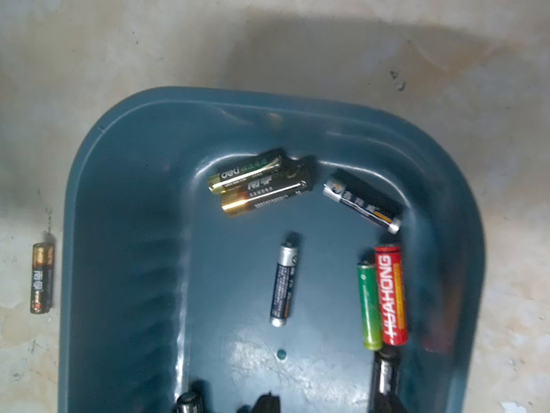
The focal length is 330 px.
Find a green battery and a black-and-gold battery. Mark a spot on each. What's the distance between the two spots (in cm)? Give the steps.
Green battery: pixel (366, 266), depth ≈ 16.9 cm
Black-and-gold battery: pixel (41, 281), depth ≈ 21.5 cm
Gap in the image plane ≈ 20.4 cm
Depth gap = 21.5 − 16.9 = 4.6 cm
Straight-line distance = √(gap in the image plane² + depth gap²) = √(20.4² + 4.6²) = 20.9 cm
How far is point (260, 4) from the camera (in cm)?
17.6
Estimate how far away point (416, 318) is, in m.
0.172
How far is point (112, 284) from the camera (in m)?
0.154
